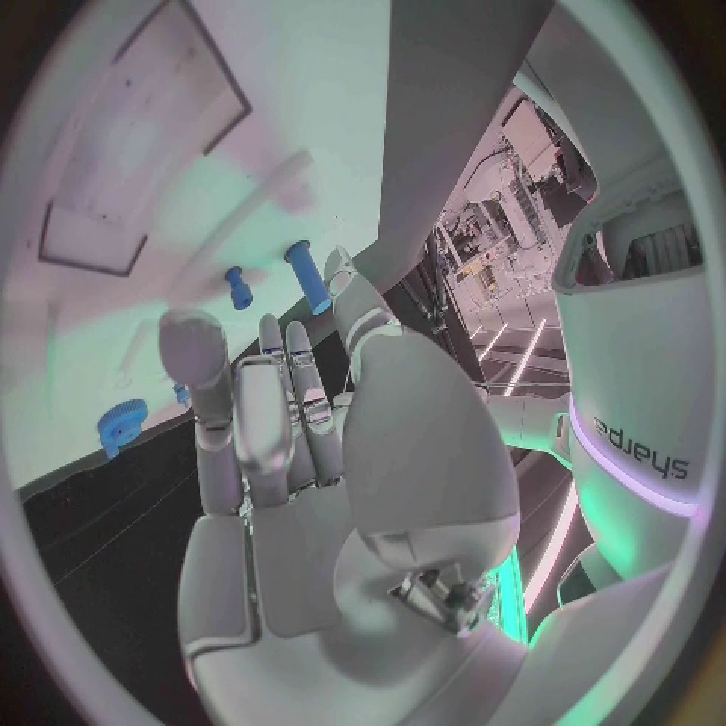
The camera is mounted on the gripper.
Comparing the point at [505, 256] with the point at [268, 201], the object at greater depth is the point at [505, 256].
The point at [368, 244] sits 9.5 inches from the camera.
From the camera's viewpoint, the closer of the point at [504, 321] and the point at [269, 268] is the point at [269, 268].
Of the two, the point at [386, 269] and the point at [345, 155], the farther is the point at [386, 269].
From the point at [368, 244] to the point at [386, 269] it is 7.4 inches.
